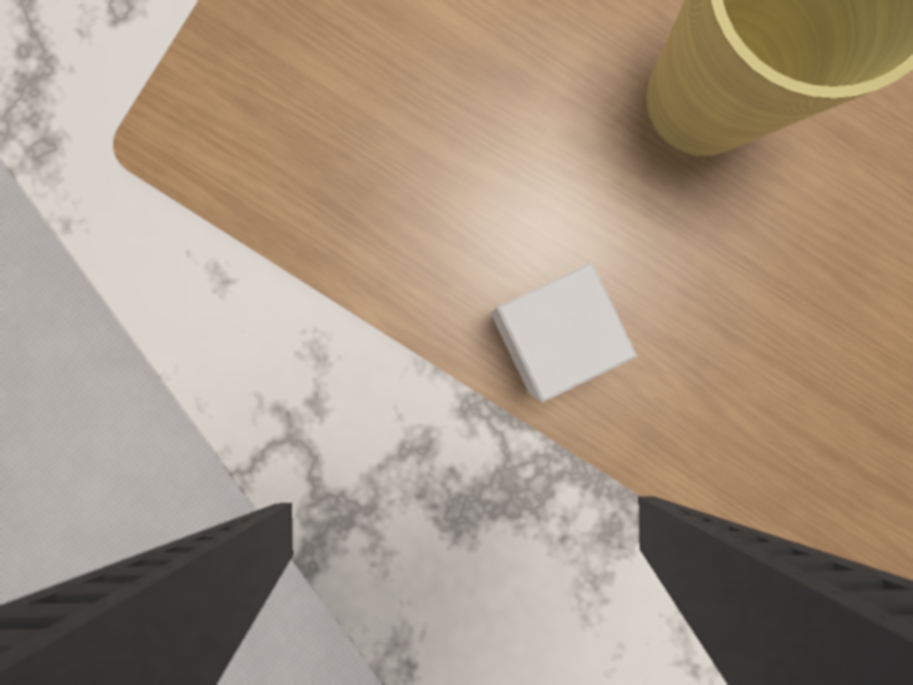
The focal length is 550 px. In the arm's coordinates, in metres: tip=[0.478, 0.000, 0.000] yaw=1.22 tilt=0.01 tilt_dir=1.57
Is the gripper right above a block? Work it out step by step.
Block: pixel (564, 333)
Where the gripper would land: (461, 449)
Error right in the picture ~ 0.038 m
Error up in the picture ~ 0.049 m
Picture right, in the arm's axes = (cos(yaw), sin(yaw)) = (cos(1.22), sin(1.22)) = (0.344, 0.939)
Picture up, in the arm's axes = (-sin(yaw), cos(yaw)) = (-0.939, 0.344)
Move = error right * picture right + error up * picture up = 0.038 * (0.344, 0.939) + 0.049 * (-0.939, 0.344) = (-0.033, 0.053) m
Target = tip + move = (0.478, 0.000) + (-0.033, 0.053) = (0.445, 0.053) m
Distance to move = sqrt((-0.033)**2 + 0.053**2) = 0.062 m
Lined up (within 0.02 m)? 0.062 >= 0.02, so no
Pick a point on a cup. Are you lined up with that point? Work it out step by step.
Cup: pixel (793, 39)
Where the gripper would land: (461, 449)
Error right in the picture ~ 0.131 m
Error up in the picture ~ 0.161 m
Picture right, in the arm's axes = (cos(yaw), sin(yaw)) = (cos(1.22), sin(1.22)) = (0.344, 0.939)
Picture up, in the arm's axes = (-sin(yaw), cos(yaw)) = (-0.939, 0.344)
Move = error right * picture right + error up * picture up = 0.131 * (0.344, 0.939) + 0.161 * (-0.939, 0.344) = (-0.106, 0.178) m
Target = tip + move = (0.478, 0.000) + (-0.106, 0.178) = (0.372, 0.178) m
Distance to move = sqrt((-0.106)**2 + 0.178**2) = 0.207 m
Lined up (within 0.02 m)? 0.207 >= 0.02, so no
